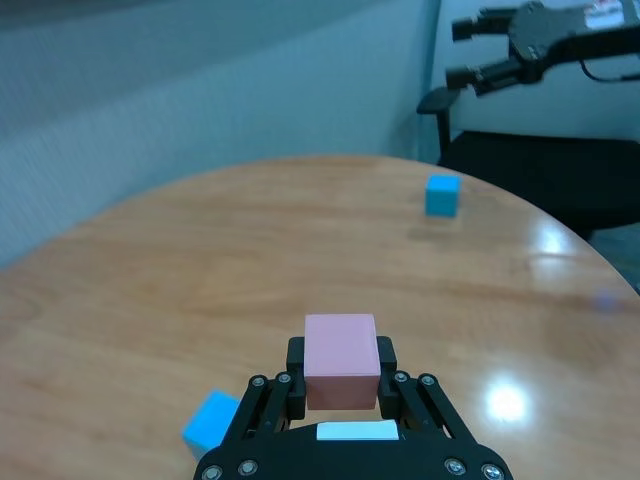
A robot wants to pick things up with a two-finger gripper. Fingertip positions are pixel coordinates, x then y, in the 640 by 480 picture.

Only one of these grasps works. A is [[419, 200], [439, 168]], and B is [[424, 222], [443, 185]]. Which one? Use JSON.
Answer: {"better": "B", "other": "finger_hits_object"}

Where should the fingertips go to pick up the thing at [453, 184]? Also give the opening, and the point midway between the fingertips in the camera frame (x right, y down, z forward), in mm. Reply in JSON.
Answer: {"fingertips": [[415, 201], [470, 205]], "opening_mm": 52, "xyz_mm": [127, -41, 391]}

